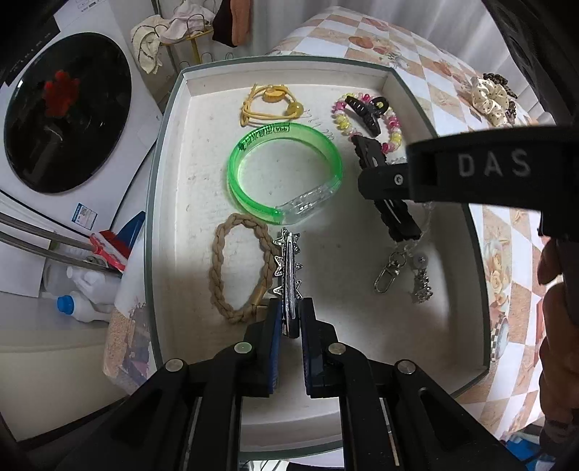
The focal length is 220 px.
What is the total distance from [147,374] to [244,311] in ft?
0.314

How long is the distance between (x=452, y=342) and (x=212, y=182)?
0.735 ft

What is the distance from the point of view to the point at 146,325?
12.8cm

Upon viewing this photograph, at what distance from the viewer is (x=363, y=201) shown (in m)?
0.152

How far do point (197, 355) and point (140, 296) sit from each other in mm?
61

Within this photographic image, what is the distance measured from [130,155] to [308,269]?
899 mm

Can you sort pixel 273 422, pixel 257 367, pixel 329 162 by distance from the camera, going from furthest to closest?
pixel 329 162 > pixel 273 422 > pixel 257 367

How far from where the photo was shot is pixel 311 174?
0.153 metres

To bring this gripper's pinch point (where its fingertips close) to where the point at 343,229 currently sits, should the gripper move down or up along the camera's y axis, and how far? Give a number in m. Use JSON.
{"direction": "up", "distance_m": 0.047}

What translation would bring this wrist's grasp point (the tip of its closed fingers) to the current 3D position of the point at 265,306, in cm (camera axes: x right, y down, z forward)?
(-1.6, 0.1, 0.1)

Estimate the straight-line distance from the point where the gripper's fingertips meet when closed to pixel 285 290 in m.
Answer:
0.010

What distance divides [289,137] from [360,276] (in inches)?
4.52

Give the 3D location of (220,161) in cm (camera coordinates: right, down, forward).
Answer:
(-5.4, -6.5, 15.3)

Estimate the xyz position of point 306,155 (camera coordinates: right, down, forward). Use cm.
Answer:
(1.1, -6.9, 15.7)

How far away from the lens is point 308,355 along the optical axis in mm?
77

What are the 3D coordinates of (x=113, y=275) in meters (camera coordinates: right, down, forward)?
(-0.562, 0.087, 0.535)

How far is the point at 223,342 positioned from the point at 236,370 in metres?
0.068

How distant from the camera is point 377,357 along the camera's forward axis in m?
0.129

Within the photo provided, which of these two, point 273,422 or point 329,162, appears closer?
point 273,422

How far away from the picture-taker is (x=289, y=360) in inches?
4.96

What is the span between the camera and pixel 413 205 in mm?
157

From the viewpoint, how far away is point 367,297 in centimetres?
13.7

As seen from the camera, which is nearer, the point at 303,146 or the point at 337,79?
the point at 303,146

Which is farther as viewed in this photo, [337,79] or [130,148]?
[130,148]

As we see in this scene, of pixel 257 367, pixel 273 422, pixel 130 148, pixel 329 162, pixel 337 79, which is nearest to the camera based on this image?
pixel 257 367

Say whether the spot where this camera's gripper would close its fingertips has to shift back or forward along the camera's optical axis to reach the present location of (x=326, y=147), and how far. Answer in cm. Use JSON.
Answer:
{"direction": "forward", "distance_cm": 1.9}

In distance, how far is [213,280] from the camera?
0.438 ft
